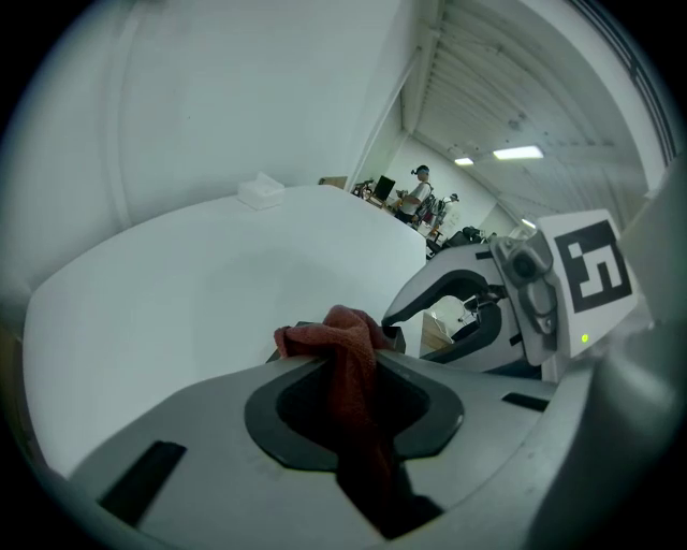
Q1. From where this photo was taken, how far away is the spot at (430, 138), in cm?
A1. 337.8 cm

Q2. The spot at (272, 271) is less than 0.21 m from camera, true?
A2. No

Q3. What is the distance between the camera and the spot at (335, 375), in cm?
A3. 9.2 cm

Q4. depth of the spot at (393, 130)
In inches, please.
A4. 112.5 in

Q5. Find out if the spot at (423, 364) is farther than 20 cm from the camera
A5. No

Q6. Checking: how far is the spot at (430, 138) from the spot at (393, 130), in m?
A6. 1.444 m

